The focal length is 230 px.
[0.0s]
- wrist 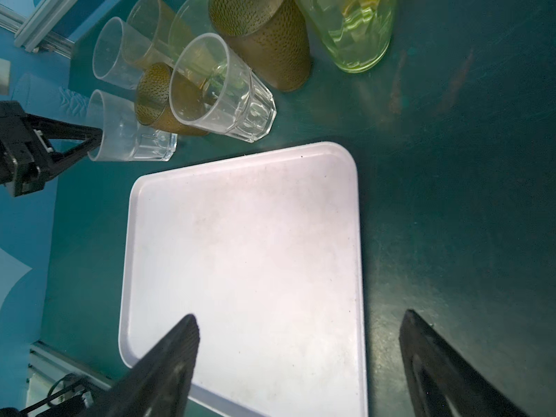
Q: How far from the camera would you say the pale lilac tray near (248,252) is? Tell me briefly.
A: Somewhere near 11.2 inches.
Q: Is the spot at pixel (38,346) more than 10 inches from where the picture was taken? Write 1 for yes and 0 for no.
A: 1
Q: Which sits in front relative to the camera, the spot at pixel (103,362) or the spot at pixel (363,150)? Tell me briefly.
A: Going with the spot at pixel (363,150).
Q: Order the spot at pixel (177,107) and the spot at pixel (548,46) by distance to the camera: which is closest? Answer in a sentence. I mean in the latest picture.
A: The spot at pixel (548,46) is nearer.
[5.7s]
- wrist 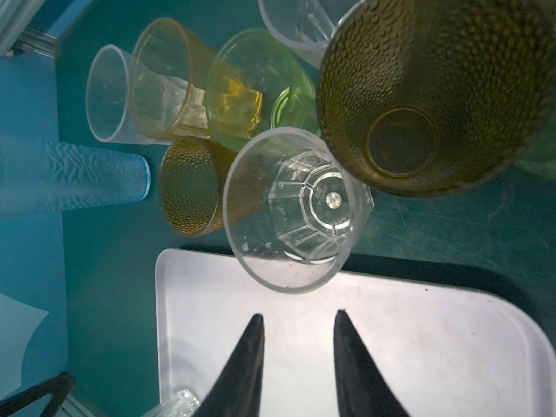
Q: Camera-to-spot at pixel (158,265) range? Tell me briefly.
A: 12.9 inches or so.
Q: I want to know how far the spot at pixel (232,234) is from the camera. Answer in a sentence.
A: The spot at pixel (232,234) sits about 5.8 inches away.
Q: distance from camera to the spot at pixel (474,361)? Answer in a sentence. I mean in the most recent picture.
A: The camera is 6.0 inches from the spot at pixel (474,361).
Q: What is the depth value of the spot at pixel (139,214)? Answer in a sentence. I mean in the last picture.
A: I'd estimate 14.7 inches.
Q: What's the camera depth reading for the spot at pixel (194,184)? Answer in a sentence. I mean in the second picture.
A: The spot at pixel (194,184) sits about 7.5 inches away.
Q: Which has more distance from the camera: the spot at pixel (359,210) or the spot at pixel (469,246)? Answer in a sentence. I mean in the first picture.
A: The spot at pixel (359,210) is further away.
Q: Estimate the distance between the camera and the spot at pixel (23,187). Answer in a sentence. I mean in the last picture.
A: That's 9.6 inches.
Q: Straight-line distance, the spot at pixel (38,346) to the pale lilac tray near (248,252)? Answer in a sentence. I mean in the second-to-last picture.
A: They're about 25.4 inches apart.
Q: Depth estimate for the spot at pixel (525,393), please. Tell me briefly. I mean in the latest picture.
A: 5.5 inches from the camera.
